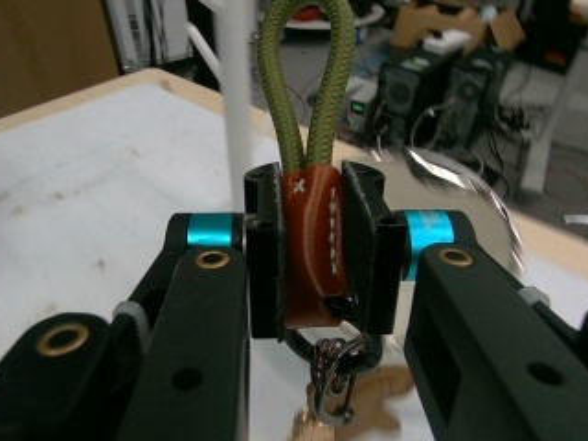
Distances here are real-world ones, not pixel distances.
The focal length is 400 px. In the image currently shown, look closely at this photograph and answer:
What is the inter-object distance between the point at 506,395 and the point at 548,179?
173.5 centimetres

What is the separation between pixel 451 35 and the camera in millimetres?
1581

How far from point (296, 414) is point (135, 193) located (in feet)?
0.88

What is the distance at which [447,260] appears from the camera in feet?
0.25

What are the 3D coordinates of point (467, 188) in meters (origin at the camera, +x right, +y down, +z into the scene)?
(0.097, -0.018, 0.226)

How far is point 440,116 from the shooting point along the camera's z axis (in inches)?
61.40

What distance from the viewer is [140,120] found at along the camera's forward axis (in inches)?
20.13

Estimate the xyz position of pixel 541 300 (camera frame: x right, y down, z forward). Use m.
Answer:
(0.045, 0.015, 0.074)

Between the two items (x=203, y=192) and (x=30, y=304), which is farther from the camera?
(x=203, y=192)

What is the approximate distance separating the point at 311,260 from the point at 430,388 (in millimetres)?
42

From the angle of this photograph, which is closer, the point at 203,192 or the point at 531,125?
the point at 203,192

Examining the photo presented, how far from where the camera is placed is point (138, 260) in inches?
12.93

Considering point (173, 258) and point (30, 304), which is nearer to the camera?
point (173, 258)

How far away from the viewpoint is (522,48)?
2.31 metres

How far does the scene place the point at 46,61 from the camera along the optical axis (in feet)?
4.59

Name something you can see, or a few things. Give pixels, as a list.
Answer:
- metal clasp (335, 373)

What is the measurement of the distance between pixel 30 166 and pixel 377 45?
7.360 ft

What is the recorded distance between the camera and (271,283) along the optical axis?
90mm
